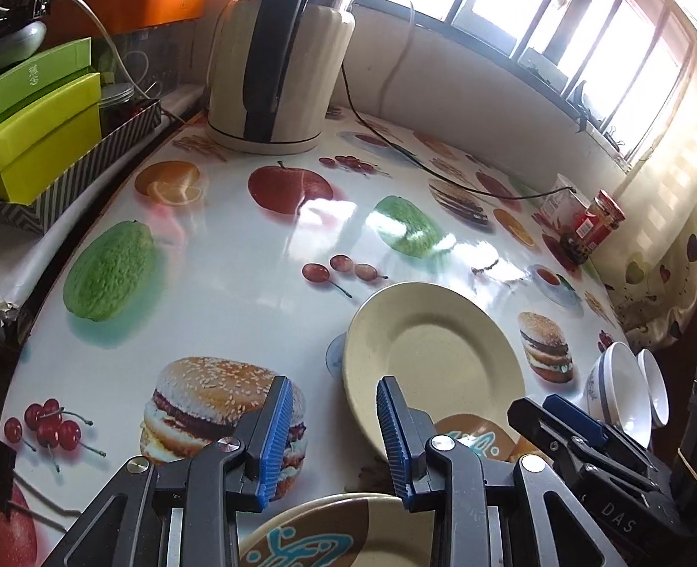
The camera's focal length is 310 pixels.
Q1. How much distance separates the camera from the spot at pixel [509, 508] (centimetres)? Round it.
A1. Roughly 5 cm

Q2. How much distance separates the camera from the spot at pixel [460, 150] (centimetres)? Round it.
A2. Roughly 54 cm

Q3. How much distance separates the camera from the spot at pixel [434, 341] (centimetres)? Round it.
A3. Roughly 21 cm

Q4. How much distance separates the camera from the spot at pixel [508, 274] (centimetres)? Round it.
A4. Roughly 32 cm

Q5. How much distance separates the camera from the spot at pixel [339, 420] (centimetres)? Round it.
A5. Roughly 17 cm

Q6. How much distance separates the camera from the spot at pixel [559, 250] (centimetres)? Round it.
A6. Roughly 44 cm

